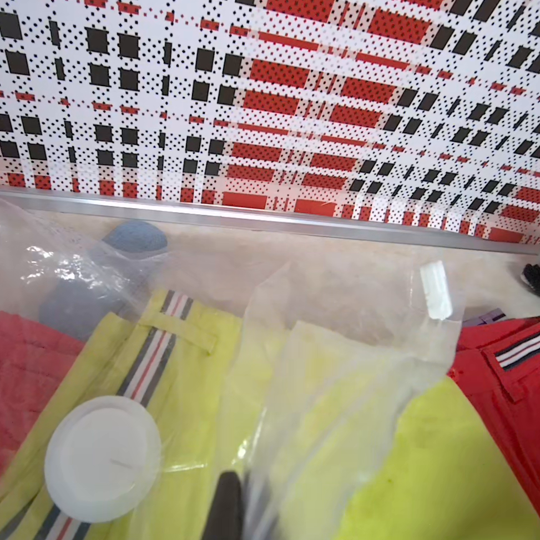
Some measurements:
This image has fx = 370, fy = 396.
Question: What's the minimum gripper opening that fits around the round white valve cap near [102, 455]? Measure in cm. Number only.
Answer: 5.7

Question: What's the z-distance of the round white valve cap near [102, 455] from the camera? Measure in cm. Number only.
Answer: 19.3

